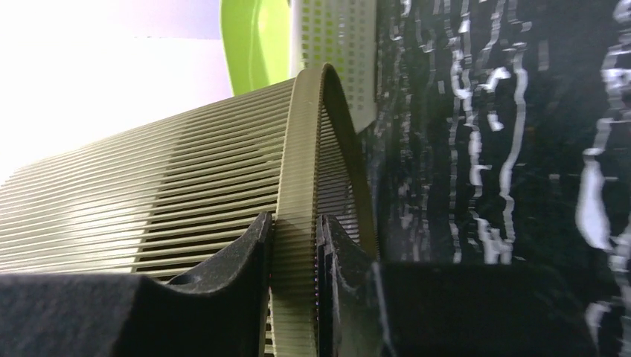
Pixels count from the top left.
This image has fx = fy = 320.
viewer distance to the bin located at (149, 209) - 0.18 meters
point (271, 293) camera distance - 0.13 meters
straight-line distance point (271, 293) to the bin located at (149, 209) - 0.10 meters
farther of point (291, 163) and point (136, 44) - point (136, 44)
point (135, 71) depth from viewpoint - 0.83 meters
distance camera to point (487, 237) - 0.16 meters
